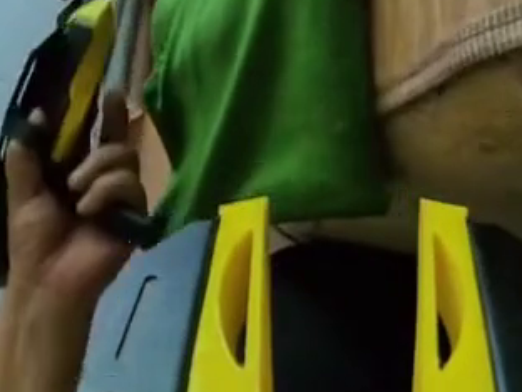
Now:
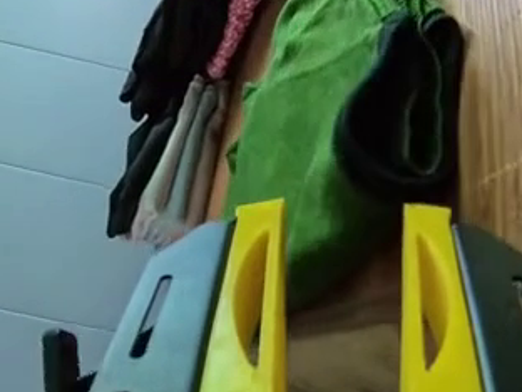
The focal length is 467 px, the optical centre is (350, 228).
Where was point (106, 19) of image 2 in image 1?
out of view
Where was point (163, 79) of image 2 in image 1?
out of view
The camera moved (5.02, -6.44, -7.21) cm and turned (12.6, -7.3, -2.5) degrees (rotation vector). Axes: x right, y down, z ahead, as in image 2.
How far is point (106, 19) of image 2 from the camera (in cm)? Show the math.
In image 1: out of view, so can't triangulate
Depth ≈ 200.6 cm
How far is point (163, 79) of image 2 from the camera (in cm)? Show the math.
In image 1: out of view, so can't triangulate
Depth ≈ 112.5 cm
